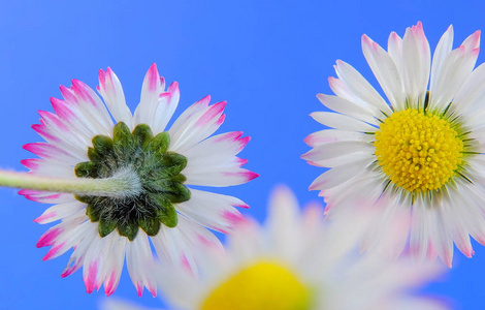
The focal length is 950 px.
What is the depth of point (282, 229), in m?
0.048
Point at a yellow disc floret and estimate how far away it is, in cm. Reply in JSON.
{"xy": [418, 150], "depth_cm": 8.9}
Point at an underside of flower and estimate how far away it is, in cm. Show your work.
Location: (149, 175)
Opposite edges: (124, 123), (133, 239)
Span in pixels = √((133 - 124)² + (239 - 123)²) = 116 px
Actual span ≈ 1.0 cm
Depth = focal length × actual span / span in pixels = 950 × 1.0 / 116 = 8.2 cm
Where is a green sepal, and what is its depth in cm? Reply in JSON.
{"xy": [123, 142], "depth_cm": 8.4}
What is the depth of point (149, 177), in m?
0.083
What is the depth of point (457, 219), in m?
0.089
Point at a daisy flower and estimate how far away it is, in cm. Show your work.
Location: (138, 167)
Opposite edges: (37, 221), (241, 132)
Span in pixels = √((241 - 37)² + (221 - 132)²) = 223 px
Actual span ≈ 2.0 cm
Depth = focal length × actual span / span in pixels = 950 × 2.0 / 223 = 8.5 cm
